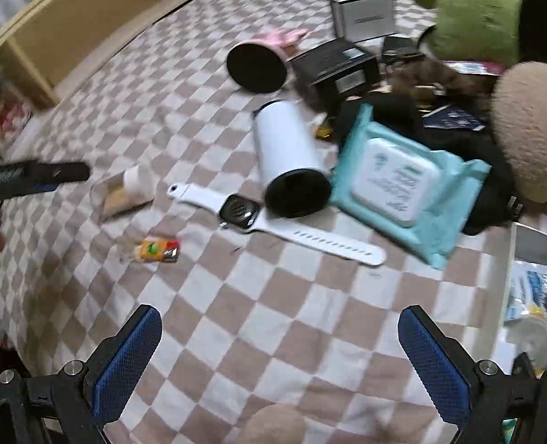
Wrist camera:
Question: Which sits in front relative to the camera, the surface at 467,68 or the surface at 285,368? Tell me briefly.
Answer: Closer: the surface at 285,368

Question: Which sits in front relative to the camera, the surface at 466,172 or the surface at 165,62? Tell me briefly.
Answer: Closer: the surface at 466,172

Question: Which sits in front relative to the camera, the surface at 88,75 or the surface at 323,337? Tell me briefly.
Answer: Closer: the surface at 323,337

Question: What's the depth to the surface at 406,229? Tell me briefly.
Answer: 233 millimeters, roughly.

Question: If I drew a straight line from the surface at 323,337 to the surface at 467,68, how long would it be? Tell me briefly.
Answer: That's roughly 361 millimeters.

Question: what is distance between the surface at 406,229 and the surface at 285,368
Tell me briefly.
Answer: Straight line: 163 millimeters.

